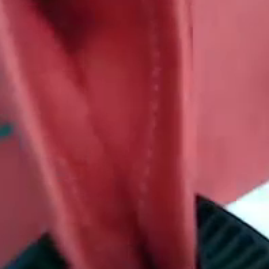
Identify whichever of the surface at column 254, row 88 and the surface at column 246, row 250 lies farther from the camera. surface at column 254, row 88
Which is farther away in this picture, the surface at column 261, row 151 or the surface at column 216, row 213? surface at column 261, row 151
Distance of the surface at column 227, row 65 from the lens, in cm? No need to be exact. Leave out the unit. 17
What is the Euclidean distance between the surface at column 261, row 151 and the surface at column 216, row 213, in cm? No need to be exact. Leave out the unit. 7
